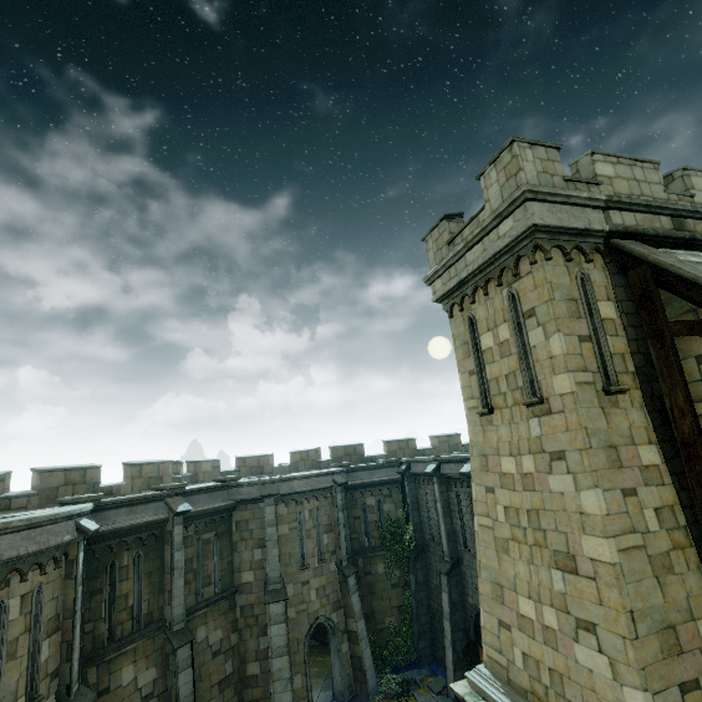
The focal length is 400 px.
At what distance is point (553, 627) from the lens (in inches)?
298

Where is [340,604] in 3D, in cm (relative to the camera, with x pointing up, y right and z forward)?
(-1240, -53, 1908)

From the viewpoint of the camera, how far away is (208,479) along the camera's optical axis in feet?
82.6

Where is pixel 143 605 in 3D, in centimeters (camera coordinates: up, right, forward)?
(-901, -733, 1370)

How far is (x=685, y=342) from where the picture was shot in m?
7.68

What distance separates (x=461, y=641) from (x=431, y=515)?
5.52 meters

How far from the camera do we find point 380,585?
69.6 ft

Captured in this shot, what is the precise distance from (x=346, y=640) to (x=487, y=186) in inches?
798

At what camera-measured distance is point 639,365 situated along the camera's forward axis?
8167 millimetres

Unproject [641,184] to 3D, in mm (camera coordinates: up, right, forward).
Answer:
(3838, 6740, 9461)

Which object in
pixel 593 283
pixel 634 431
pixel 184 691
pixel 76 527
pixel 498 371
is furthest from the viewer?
pixel 184 691

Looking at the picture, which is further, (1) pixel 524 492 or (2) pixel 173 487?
(2) pixel 173 487

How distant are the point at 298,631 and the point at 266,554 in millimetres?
3624

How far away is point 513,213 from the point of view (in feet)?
28.0

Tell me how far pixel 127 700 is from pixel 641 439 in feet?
54.5

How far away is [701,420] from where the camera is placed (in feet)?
24.4

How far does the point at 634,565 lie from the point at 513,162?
789 centimetres

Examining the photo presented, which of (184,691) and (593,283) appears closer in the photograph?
(593,283)

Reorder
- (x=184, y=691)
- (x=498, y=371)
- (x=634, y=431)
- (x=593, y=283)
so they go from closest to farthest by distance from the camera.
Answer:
(x=634, y=431), (x=593, y=283), (x=498, y=371), (x=184, y=691)

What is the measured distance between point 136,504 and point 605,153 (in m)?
17.6

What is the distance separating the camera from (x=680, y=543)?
7.05m

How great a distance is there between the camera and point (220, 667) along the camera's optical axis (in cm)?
1556

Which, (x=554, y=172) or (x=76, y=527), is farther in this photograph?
(x=76, y=527)
